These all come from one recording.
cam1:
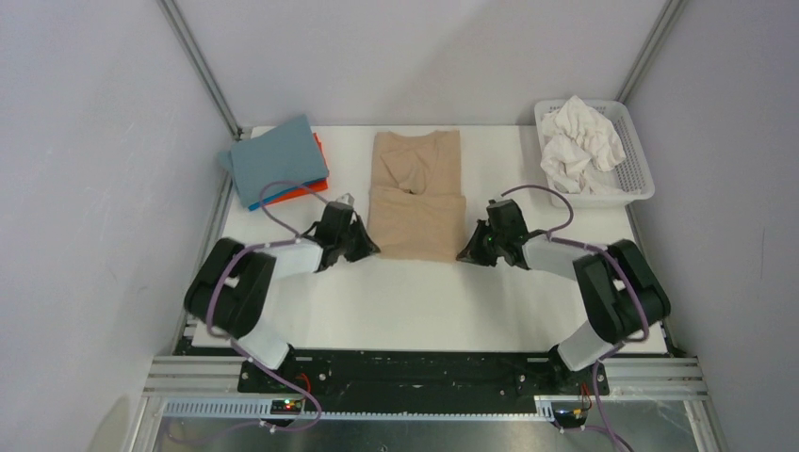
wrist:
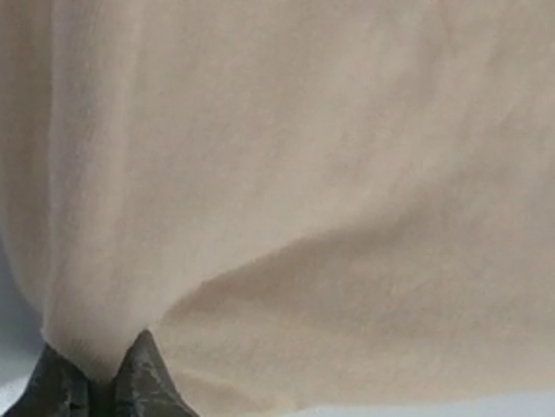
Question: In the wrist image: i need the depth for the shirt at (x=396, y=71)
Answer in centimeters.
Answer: approx. 17.9 cm

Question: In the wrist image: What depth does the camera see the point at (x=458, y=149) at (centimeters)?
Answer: approx. 19.9 cm

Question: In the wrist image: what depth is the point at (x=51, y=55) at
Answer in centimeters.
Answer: approx. 12.9 cm

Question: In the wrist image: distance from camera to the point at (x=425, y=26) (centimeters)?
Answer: approx. 18.2 cm

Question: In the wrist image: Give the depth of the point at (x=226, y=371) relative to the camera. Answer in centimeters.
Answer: approx. 16.7 cm

